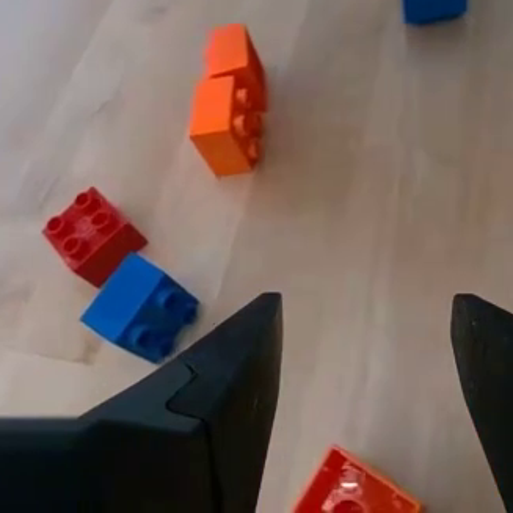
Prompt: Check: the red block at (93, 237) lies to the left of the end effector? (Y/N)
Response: Y

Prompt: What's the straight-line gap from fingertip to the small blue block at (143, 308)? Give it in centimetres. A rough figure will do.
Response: The small blue block at (143, 308) is located 11 cm from the end effector's fingertips.

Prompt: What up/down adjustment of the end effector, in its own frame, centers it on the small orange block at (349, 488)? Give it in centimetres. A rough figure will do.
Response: The up/down move of the end effector in its own frame that lines it up with the small orange block at (349, 488) is 7 cm down.

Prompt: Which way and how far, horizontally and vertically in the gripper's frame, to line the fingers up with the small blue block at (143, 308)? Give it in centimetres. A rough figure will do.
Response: The sideways and vertical offset from the gripper's axis to the small blue block at (143, 308) is 7 cm left and 3 cm down.

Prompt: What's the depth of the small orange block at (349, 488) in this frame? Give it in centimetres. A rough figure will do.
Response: From where the picture was taken, the small orange block at (349, 488) is about 15 cm away.

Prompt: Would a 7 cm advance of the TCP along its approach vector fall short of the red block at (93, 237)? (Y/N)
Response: Y

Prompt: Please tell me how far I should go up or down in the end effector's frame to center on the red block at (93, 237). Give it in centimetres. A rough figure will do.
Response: The up/down offset of the red block at (93, 237) from the tool axis, in the gripper frame, is 2 cm down.

